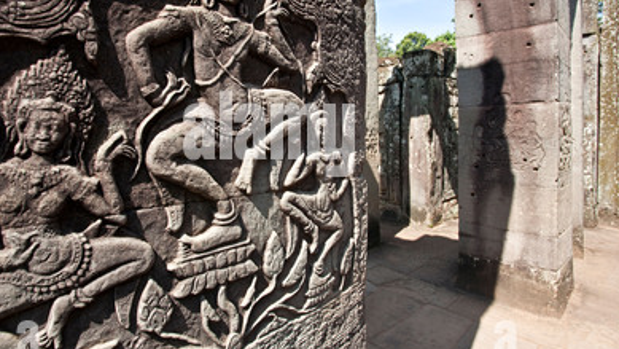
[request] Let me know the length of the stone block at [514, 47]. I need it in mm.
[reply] 428 mm.
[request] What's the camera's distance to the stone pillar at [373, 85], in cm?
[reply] 223.7 cm.
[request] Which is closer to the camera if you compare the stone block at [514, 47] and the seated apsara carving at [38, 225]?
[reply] The seated apsara carving.
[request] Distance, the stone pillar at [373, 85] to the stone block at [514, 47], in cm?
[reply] 82.6 cm.
